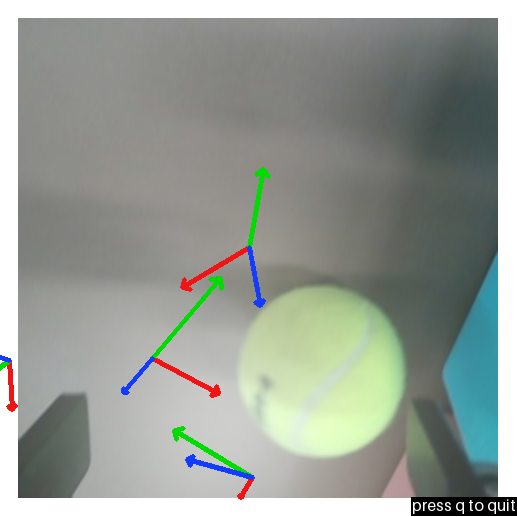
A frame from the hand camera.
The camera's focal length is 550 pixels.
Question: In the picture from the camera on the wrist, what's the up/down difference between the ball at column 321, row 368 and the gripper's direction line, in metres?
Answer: That's 0.003 m up, gripper frame.

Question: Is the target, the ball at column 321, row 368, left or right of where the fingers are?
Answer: That's right.

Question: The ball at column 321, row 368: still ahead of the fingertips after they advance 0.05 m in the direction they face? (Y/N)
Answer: N

